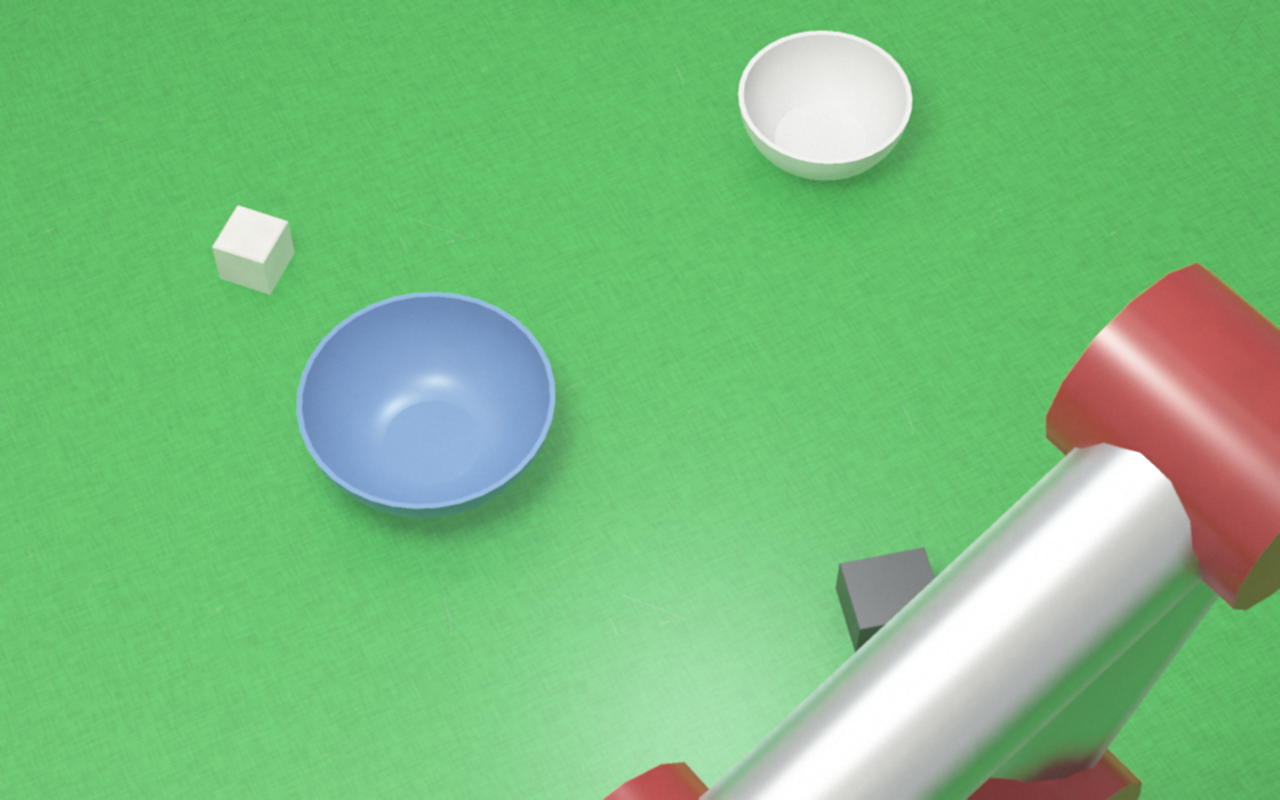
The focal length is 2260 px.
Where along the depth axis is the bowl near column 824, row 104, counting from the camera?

~1.50 m.

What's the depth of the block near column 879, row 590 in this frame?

~1.27 m.

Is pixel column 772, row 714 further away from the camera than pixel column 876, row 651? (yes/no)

Yes.

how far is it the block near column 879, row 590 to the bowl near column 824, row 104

~0.38 m.

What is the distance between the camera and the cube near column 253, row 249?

~1.40 m.

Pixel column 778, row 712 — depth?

~1.27 m.

